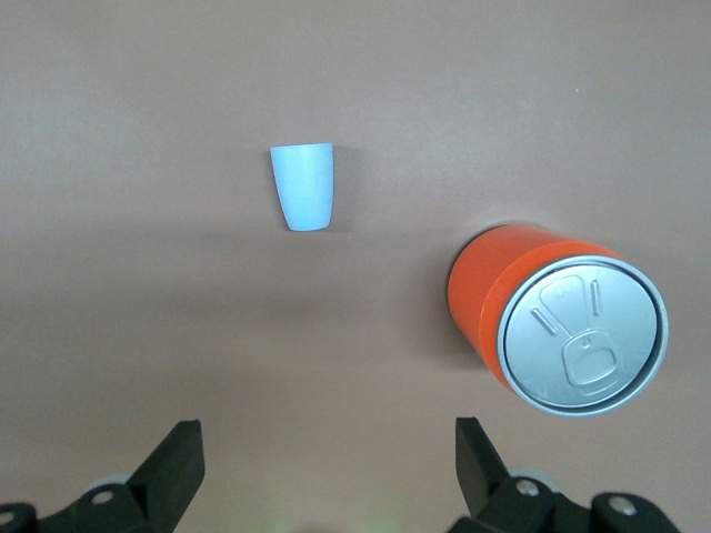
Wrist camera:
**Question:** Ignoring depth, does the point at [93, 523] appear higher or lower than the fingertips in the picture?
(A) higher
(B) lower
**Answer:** (B) lower

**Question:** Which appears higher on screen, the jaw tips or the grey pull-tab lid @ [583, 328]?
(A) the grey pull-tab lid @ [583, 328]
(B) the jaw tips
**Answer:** (A) the grey pull-tab lid @ [583, 328]

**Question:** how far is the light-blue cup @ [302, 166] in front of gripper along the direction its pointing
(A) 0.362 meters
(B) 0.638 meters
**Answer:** (A) 0.362 meters

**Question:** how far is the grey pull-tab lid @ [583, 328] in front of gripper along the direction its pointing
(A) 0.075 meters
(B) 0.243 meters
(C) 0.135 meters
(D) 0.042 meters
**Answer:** (B) 0.243 meters

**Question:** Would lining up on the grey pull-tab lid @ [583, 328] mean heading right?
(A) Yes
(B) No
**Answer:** (A) Yes

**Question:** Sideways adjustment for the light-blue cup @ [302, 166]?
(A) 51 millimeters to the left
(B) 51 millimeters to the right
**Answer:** (A) 51 millimeters to the left

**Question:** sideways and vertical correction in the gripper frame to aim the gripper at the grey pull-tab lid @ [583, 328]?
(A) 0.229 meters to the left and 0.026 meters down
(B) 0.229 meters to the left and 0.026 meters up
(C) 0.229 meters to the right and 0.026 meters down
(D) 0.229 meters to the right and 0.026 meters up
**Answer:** (C) 0.229 meters to the right and 0.026 meters down

